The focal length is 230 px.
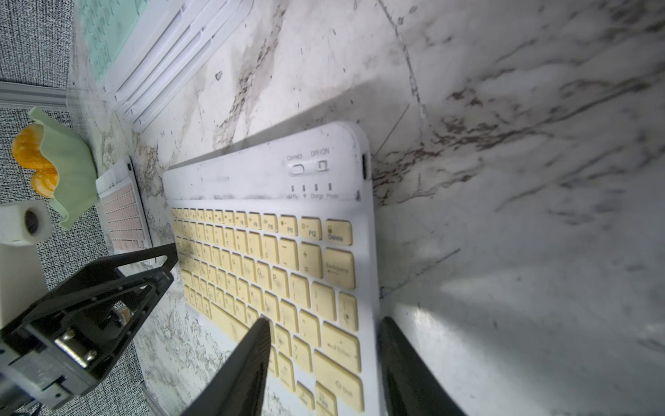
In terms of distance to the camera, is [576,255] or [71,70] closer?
[576,255]

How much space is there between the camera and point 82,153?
0.464m

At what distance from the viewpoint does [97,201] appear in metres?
0.522

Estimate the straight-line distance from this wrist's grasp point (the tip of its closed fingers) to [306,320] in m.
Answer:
0.017

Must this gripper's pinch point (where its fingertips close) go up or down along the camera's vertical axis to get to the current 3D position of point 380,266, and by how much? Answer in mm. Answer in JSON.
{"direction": "up", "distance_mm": 22}

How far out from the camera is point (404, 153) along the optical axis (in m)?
0.094

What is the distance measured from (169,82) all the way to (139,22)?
0.149 ft

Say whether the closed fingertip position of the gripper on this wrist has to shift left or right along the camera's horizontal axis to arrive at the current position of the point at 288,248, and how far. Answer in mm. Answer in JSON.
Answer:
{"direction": "left", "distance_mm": 18}

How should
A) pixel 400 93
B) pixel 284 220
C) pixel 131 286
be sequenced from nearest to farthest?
pixel 400 93, pixel 284 220, pixel 131 286

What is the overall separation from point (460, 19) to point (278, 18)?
89 mm

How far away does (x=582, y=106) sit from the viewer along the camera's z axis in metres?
0.062

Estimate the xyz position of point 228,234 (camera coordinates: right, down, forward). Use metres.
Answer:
(-0.064, 0.020, 0.156)

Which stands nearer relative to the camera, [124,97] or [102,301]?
[102,301]

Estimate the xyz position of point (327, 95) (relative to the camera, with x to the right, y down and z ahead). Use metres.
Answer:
(0.002, -0.047, 0.111)

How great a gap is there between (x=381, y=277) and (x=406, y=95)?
0.075 meters

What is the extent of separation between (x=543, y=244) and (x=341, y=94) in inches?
3.55

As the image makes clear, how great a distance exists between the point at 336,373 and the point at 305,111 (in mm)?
116

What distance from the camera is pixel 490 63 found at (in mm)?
72

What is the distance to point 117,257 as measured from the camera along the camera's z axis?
0.235 m

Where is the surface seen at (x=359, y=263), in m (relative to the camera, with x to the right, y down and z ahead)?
(0.014, 0.021, 0.088)

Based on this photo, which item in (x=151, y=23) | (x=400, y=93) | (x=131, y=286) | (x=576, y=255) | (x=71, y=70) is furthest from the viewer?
(x=71, y=70)

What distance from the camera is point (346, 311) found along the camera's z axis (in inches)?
3.67

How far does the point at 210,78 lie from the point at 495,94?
0.175 m

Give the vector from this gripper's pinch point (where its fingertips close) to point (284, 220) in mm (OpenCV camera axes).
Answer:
(-20, -43, 17)

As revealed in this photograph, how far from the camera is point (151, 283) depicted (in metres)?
0.204

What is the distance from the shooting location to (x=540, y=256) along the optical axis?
2.86 inches

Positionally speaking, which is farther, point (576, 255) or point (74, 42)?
point (74, 42)
